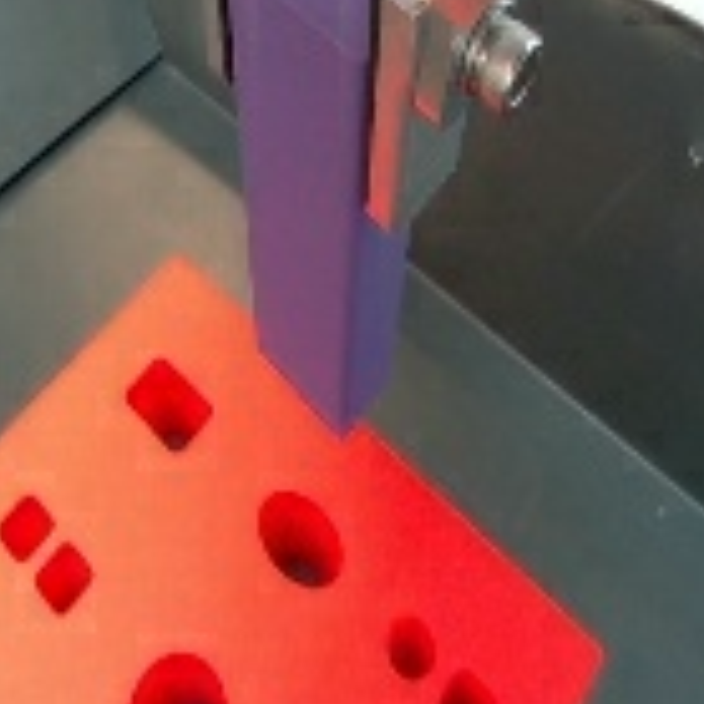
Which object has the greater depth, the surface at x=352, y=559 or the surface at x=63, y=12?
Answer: The surface at x=63, y=12
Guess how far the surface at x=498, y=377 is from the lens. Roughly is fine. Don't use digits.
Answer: Four hundred nineteen millimetres
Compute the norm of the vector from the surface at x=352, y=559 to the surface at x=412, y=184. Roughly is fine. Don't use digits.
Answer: Two hundred one millimetres
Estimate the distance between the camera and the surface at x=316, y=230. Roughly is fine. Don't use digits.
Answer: One hundred fifty-five millimetres
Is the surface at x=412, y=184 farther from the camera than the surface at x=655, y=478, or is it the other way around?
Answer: The surface at x=655, y=478
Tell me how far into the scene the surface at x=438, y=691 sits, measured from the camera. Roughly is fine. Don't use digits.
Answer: Two hundred ninety-five millimetres
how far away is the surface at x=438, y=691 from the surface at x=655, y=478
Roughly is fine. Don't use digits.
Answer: One hundred sixty-one millimetres
